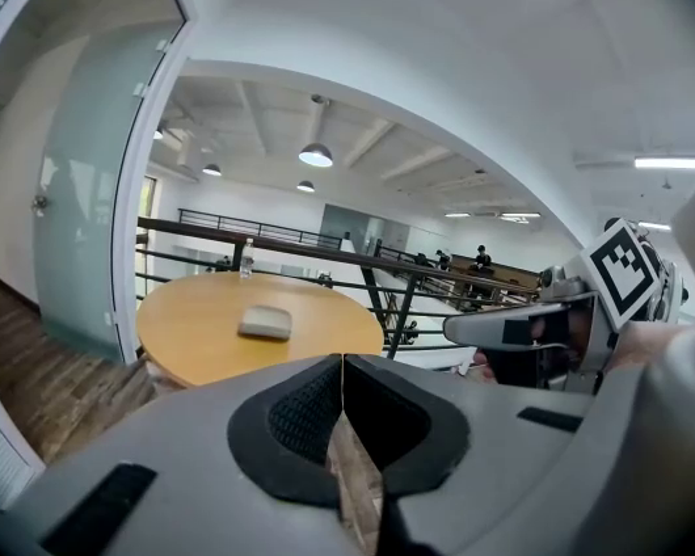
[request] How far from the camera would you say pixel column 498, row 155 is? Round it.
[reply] Estimated at 1.5 m.
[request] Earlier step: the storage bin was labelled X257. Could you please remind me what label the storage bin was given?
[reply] The storage bin was labelled X257.
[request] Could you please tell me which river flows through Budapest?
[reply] The Danube
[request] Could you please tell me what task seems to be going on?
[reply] Possibly approaching items on a table
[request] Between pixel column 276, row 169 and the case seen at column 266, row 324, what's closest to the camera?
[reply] That would be the case seen at column 266, row 324.
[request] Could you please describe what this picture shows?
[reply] A wide-angle view from a gripper shows a round yellowish table with a grey case-like object and a clear bottle on it, beside a dark railing overlooking a bright indoor space.
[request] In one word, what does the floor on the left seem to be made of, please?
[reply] Wood
